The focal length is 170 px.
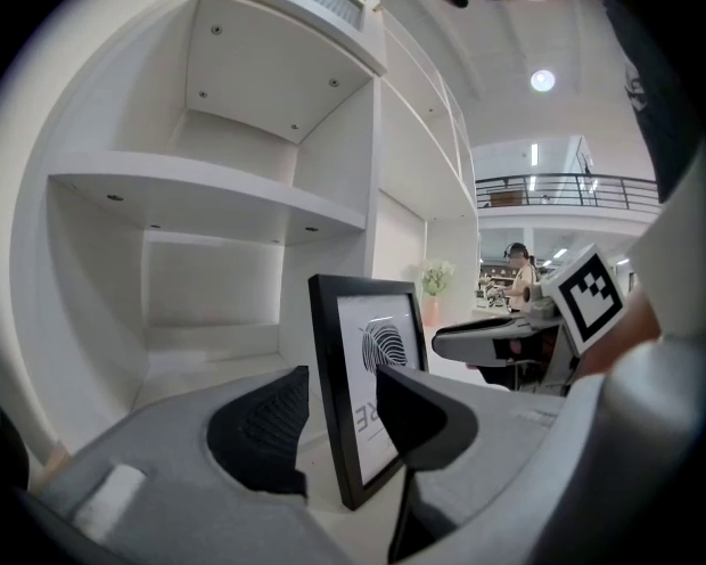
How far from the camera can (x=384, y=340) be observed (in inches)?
5.57

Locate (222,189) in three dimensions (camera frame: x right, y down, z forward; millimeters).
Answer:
(-82, -59, 85)

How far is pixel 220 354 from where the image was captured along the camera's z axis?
0.877ft

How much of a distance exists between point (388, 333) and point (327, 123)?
13.55 inches

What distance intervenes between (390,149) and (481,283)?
2465mm

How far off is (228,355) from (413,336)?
0.340m

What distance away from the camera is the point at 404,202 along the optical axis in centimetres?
63.4

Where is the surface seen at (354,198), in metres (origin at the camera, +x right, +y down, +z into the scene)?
(0.002, -0.095, 0.183)

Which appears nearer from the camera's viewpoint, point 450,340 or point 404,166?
point 450,340

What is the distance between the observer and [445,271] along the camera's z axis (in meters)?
0.638

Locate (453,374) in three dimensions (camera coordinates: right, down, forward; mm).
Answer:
(226, 204, 329)

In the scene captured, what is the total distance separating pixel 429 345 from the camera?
48.0 centimetres

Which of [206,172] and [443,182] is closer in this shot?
[206,172]

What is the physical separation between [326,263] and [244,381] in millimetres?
168

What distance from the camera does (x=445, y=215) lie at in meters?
0.705

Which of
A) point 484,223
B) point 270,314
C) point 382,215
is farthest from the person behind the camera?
point 484,223

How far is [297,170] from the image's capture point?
30.9cm

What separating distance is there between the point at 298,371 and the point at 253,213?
0.135 m

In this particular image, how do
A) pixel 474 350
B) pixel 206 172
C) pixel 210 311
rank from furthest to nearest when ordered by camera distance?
1. pixel 210 311
2. pixel 474 350
3. pixel 206 172

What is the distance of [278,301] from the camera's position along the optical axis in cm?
35.4

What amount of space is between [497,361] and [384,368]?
0.361 ft

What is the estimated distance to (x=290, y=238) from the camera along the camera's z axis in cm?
25.0

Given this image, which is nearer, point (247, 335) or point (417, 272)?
point (247, 335)
